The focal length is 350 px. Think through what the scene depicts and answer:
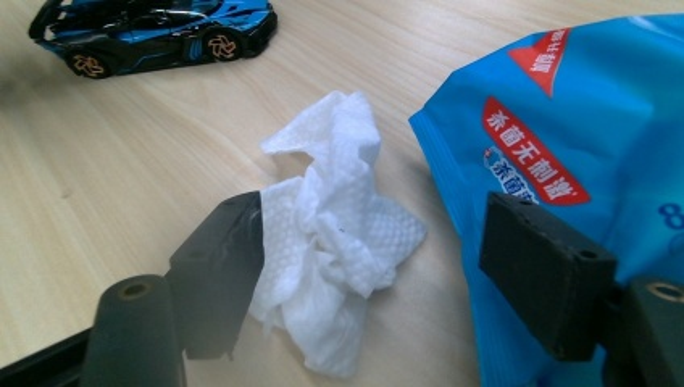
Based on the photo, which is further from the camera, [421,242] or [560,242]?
[421,242]

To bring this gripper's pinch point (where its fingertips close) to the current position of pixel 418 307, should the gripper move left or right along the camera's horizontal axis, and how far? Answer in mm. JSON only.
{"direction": "right", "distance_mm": 21}

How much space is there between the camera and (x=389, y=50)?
0.734 feet

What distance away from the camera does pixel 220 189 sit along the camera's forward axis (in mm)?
178

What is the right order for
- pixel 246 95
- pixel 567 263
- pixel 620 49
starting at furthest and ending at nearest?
pixel 246 95, pixel 620 49, pixel 567 263

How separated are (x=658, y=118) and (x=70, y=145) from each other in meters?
0.270

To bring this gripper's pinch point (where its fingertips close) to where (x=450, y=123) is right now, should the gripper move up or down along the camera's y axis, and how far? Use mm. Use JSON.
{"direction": "up", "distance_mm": 34}

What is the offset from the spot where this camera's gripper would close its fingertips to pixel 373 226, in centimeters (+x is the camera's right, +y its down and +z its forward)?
(0.3, 0.6, 2.2)

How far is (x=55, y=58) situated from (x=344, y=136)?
10.54 inches

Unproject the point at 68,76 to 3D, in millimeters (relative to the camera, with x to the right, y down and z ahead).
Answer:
(-192, -82, 245)

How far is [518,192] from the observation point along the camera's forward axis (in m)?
0.115

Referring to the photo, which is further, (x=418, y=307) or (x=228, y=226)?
(x=418, y=307)

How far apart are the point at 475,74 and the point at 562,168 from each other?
4.8 cm

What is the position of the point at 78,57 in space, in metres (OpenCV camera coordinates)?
(-0.171, -0.088, 0.226)

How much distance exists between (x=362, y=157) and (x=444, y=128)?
4.9 cm

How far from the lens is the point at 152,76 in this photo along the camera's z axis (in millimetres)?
235

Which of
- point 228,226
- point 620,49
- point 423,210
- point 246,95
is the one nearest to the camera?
point 228,226

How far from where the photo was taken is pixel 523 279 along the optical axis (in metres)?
0.075

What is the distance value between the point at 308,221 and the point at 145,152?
127 mm

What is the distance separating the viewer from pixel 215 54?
231 mm

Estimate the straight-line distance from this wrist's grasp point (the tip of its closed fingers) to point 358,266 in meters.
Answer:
0.020

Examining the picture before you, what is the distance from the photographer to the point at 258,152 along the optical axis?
189 millimetres

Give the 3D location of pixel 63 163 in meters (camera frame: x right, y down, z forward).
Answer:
(-0.159, -0.017, 0.199)

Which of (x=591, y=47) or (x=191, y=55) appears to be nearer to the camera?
(x=591, y=47)

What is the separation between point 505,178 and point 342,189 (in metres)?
0.056

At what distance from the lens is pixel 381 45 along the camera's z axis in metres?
0.227

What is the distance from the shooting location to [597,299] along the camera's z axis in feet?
0.198
